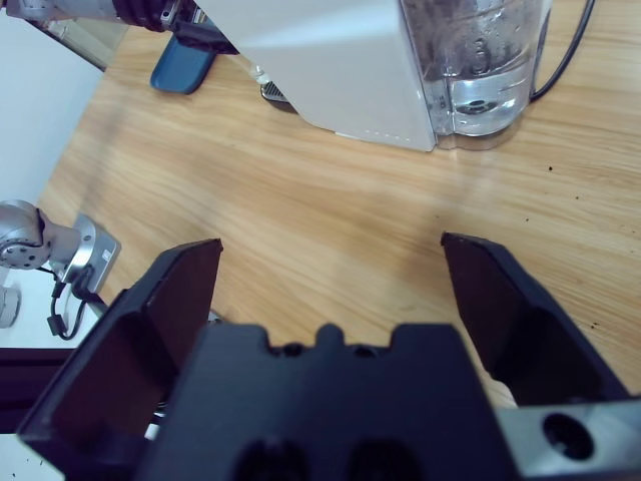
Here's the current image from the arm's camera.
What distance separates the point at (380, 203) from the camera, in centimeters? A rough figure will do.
32 centimeters or so.

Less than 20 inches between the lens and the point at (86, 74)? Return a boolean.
false

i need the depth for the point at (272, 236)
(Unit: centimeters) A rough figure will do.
It's about 37 centimeters away.

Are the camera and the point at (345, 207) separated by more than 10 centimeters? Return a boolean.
true

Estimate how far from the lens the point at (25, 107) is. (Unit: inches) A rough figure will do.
About 28 inches.

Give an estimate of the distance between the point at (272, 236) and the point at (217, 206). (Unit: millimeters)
It comes to 120 millimeters.

